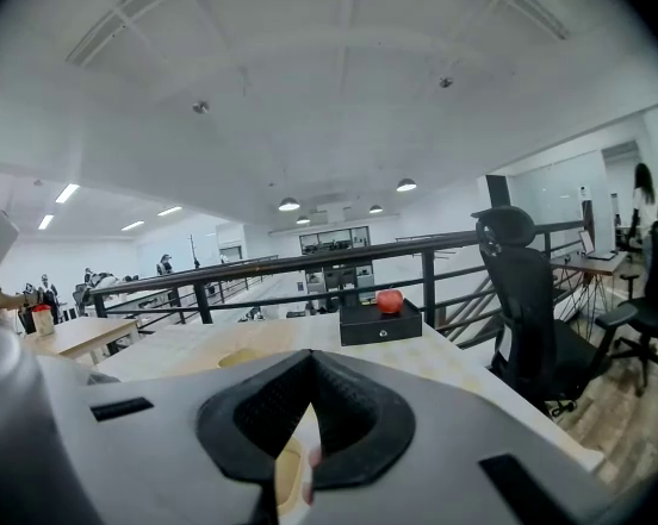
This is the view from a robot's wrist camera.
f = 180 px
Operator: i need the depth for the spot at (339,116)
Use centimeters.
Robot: approx. 287.7 cm
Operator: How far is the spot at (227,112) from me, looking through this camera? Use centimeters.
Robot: approx. 216.7 cm
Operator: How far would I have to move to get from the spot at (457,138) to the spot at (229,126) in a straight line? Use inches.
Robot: approx. 185.5 in
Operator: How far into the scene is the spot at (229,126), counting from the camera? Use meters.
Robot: approx. 2.462 m
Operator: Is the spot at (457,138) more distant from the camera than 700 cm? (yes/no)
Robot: no
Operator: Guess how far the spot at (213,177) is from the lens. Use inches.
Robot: approx. 124.9 in
